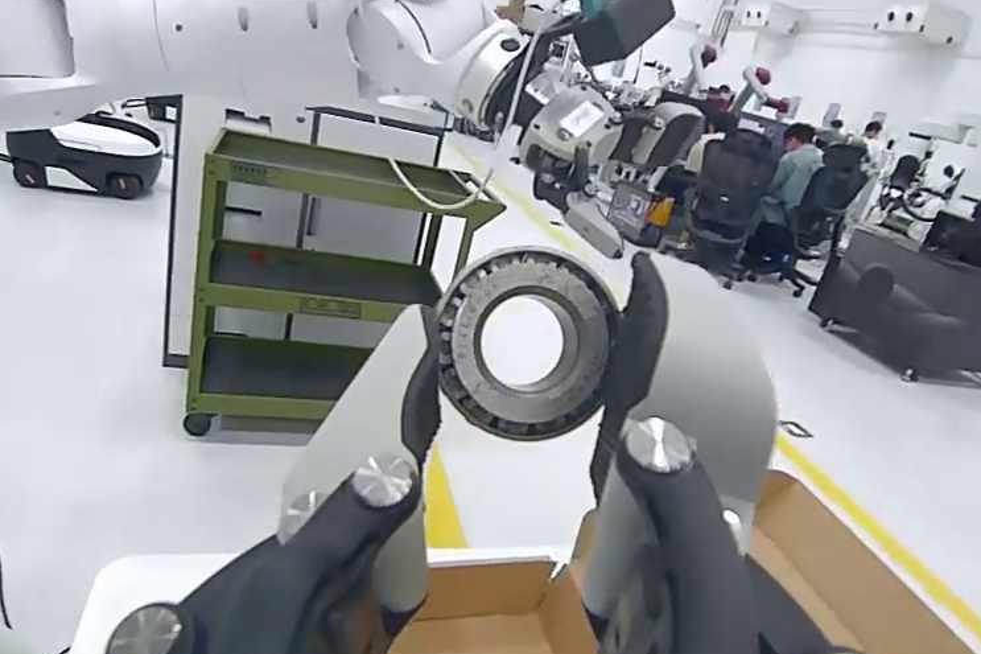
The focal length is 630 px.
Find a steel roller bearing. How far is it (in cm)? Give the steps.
Location: (538, 410)
Opposite edges: (528, 250), (528, 440)
Size in pixels = 440 - 250 = 190 px
True size ≈ 3.8 cm
Depth = focal length × true size / size in pixels = 630 × 3.8 / 190 = 12.6 cm
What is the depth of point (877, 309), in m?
2.654
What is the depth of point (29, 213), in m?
2.648
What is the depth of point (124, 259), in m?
2.441
